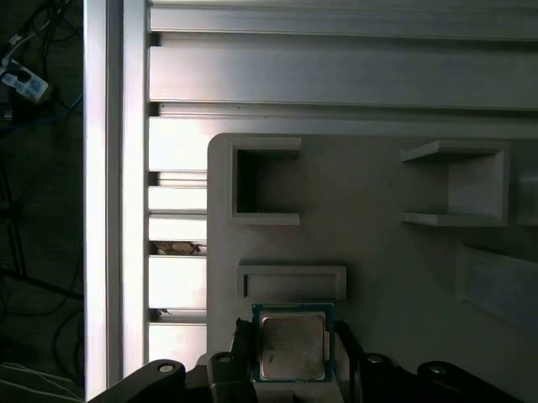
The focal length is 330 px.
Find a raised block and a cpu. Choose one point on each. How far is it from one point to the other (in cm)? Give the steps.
Raised block: pixel (292, 283), depth ≈ 17.6 cm
Cpu: pixel (290, 348), depth ≈ 14.7 cm
Gap in the image plane ≈ 2.2 cm
Depth gap = 17.6 - 14.7 = 2.9 cm
Distance = √(gap in the image plane² + depth gap²) = √(2.2² + 2.9²) = 3.6 cm
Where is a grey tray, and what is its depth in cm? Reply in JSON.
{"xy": [378, 253], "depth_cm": 18.5}
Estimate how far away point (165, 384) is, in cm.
9.6
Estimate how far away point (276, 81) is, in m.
0.188
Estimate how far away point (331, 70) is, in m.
0.189
